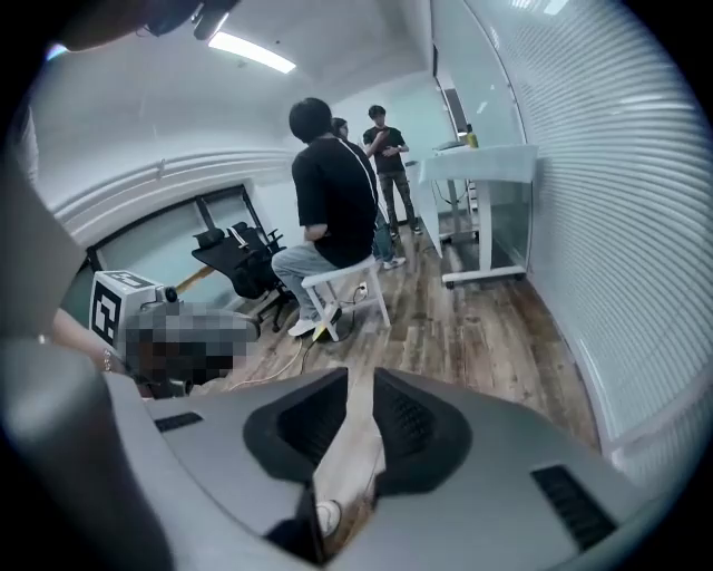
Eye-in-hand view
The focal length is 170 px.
Between the person seen at <329, 212> and the point at <450, 379>, the distance is 83.0 centimetres.
Between the point at <450, 379> and the point at <228, 203>, the nearer to the camera turns out to be the point at <450, 379>.
Between the person seen at <329, 212> and the point at <274, 199>, the greater distance from the camera belongs to the point at <274, 199>.
In this image, the depth of the point at <459, 157> is roughly 58.7 centimetres.
